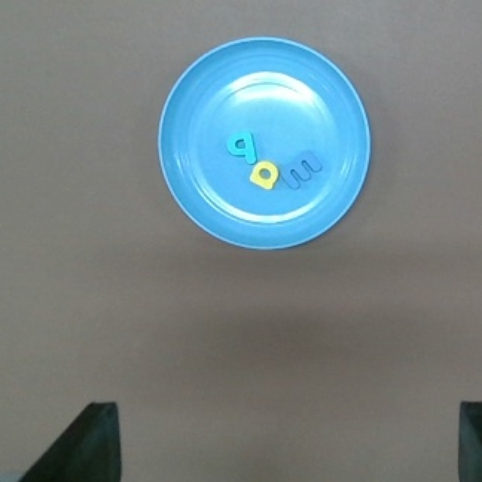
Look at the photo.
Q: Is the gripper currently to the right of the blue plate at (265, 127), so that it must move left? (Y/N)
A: Y
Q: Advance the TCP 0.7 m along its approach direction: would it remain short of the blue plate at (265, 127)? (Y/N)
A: N
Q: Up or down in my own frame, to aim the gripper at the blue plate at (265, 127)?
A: up
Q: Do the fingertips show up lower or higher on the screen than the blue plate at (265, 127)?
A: lower
